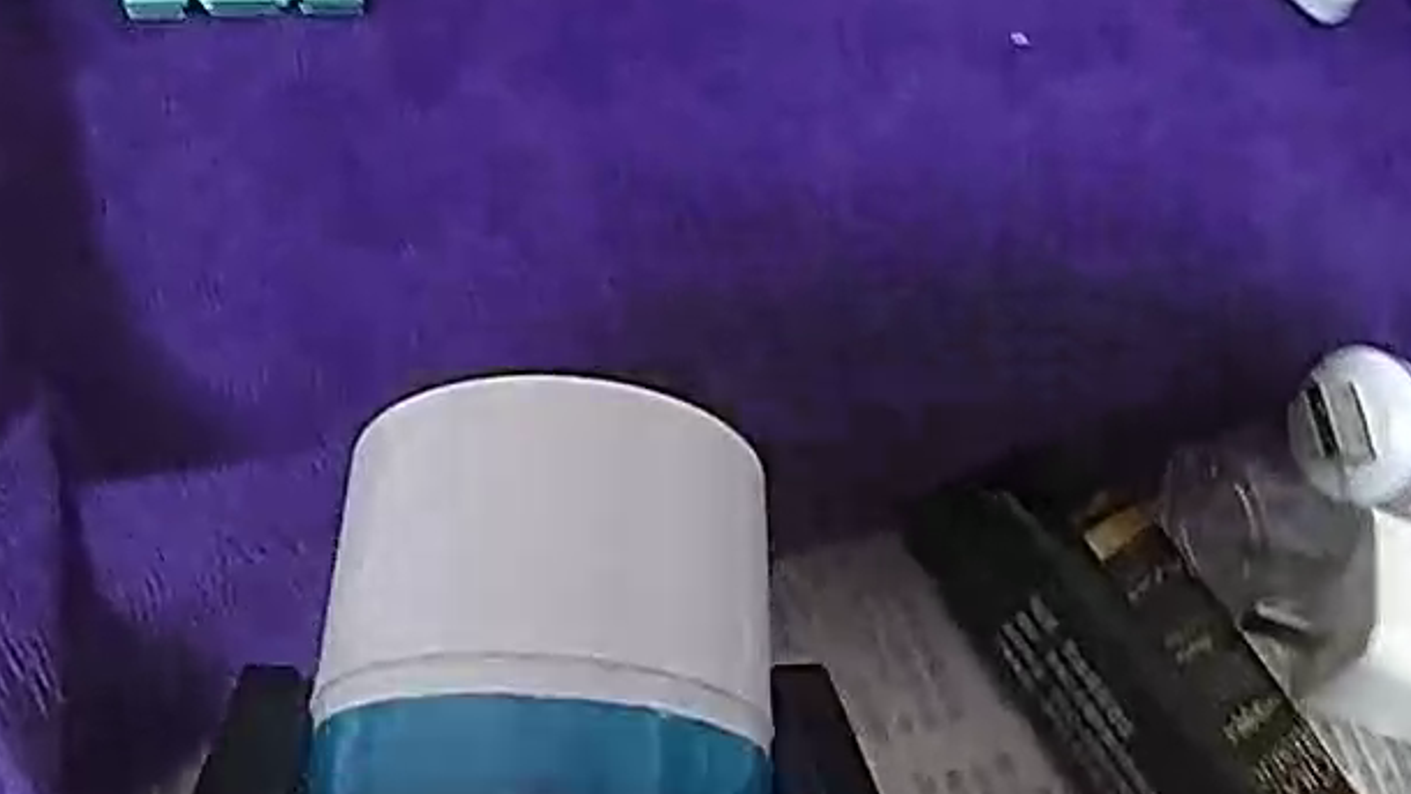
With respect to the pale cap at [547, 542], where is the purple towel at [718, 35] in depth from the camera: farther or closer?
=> farther
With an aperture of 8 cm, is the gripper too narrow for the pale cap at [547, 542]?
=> no
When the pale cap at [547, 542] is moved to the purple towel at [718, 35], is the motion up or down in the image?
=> up
